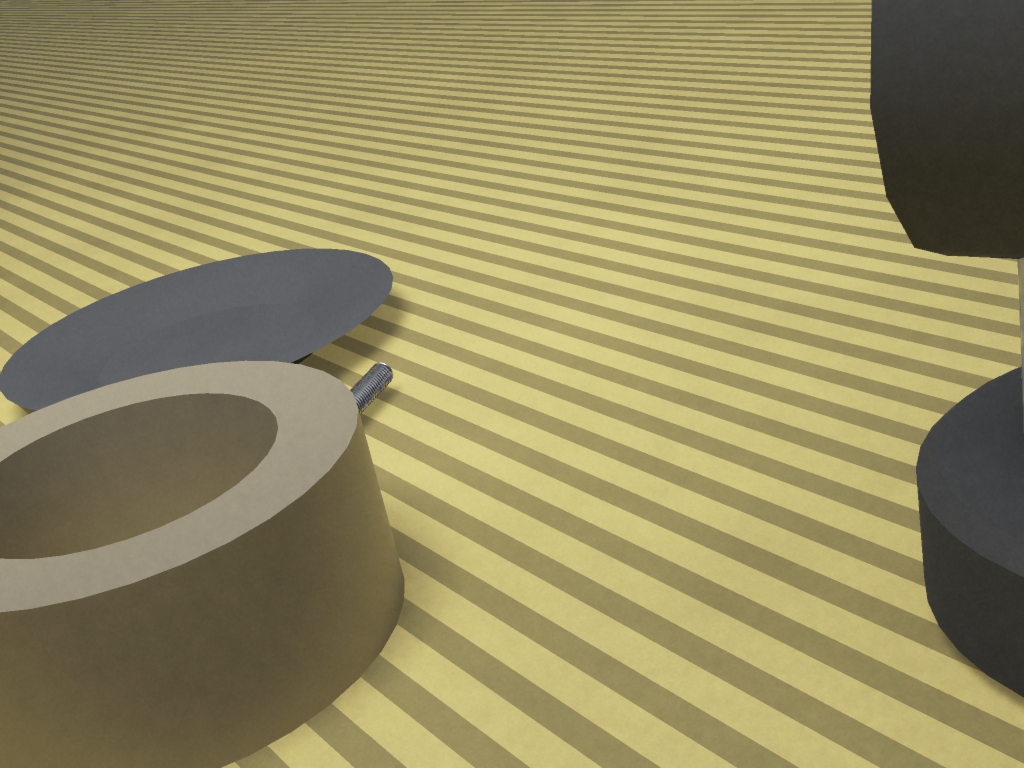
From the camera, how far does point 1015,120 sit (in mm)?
201

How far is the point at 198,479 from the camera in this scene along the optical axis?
34.4 centimetres

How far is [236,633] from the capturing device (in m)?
0.26

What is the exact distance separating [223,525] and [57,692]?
46 mm

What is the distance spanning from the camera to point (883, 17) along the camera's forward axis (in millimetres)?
209

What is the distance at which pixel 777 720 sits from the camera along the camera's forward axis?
25.0 cm

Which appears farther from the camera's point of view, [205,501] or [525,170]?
[525,170]

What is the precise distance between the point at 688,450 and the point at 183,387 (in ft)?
0.45

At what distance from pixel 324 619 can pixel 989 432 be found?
5.69 inches

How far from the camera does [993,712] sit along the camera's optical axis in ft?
0.79

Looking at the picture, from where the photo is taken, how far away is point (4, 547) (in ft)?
1.04

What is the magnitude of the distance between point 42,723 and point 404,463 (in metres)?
0.14

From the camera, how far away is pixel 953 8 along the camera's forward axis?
0.20 metres

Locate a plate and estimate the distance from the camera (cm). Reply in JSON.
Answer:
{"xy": [201, 321], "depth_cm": 52.3}

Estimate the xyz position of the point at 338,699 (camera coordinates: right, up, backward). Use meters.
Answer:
(-0.038, -0.069, -0.284)

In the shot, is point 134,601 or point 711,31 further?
point 711,31

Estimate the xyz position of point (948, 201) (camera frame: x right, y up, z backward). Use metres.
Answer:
(0.073, 0.031, -0.217)

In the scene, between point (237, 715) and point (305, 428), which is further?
point (305, 428)
